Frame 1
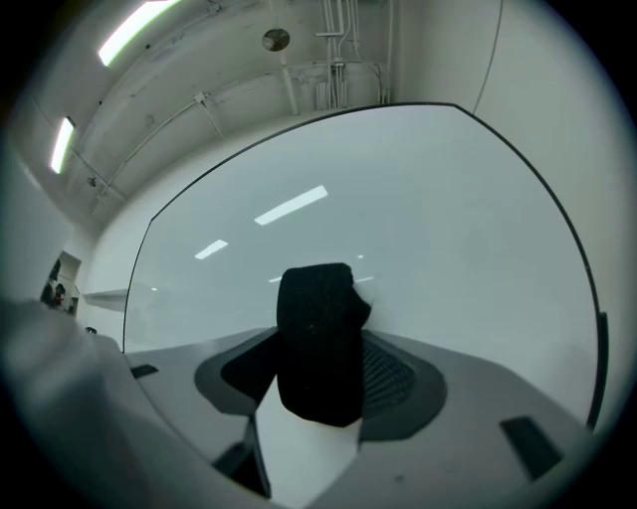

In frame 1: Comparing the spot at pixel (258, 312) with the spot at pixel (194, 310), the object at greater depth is the spot at pixel (194, 310).
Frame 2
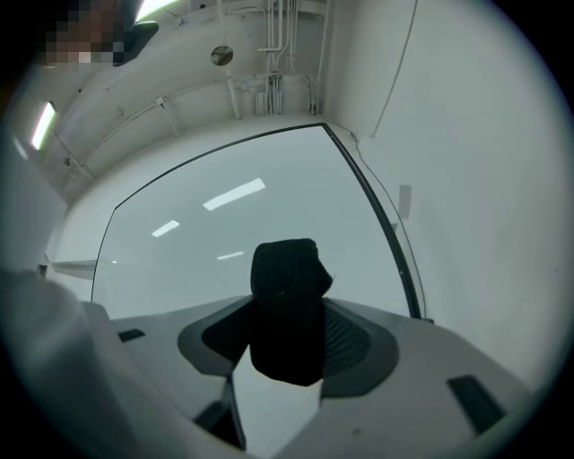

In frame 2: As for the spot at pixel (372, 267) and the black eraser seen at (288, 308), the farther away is the spot at pixel (372, 267).
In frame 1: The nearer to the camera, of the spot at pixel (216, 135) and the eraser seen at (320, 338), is the eraser seen at (320, 338).
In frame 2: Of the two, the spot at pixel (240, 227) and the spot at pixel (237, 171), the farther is the spot at pixel (237, 171).
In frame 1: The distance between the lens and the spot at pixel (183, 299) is 17.6 centimeters.
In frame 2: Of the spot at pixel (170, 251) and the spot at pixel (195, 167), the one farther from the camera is the spot at pixel (195, 167).
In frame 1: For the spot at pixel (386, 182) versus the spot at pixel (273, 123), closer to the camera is the spot at pixel (386, 182).
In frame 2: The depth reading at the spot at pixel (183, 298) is 19.7 centimeters.
